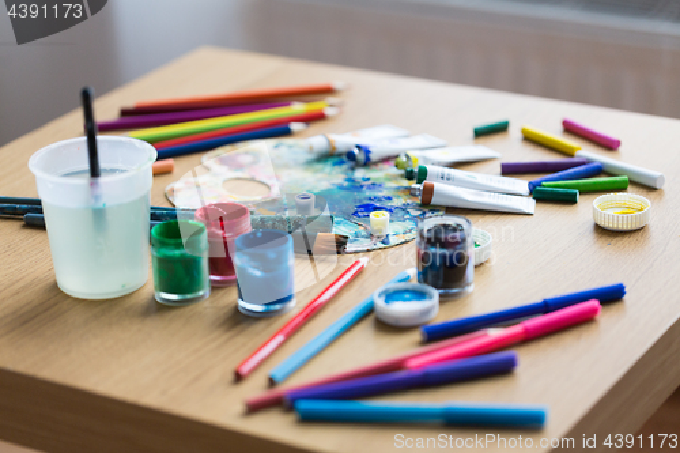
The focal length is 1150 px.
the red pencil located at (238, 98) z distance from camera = 104.7 cm
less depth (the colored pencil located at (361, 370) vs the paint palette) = the colored pencil
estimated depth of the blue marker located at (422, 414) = 60.7 cm
